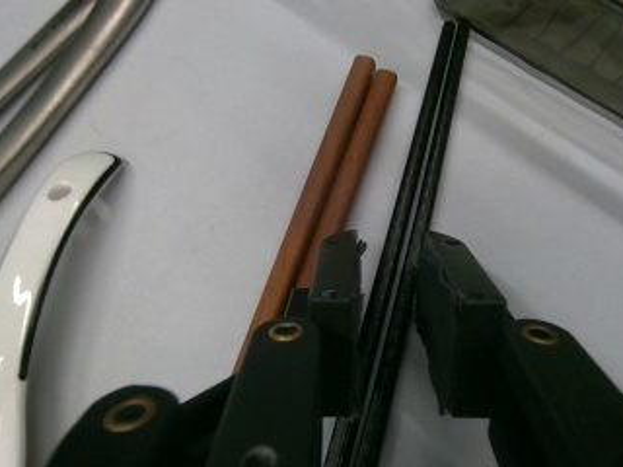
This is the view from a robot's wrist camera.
distance from camera to the white ceramic spoon seen at (20,283), in centimeters? Number only.
=> 11.3
Does point (606,166) fall at a range of less than 6.8 cm from the camera? Yes or no?
=> No
Do you think point (18,281) or point (96,32) is closer to the camera?
=> point (18,281)
Depth reading at point (84,168), in centimeters? Number only.
=> 13.0
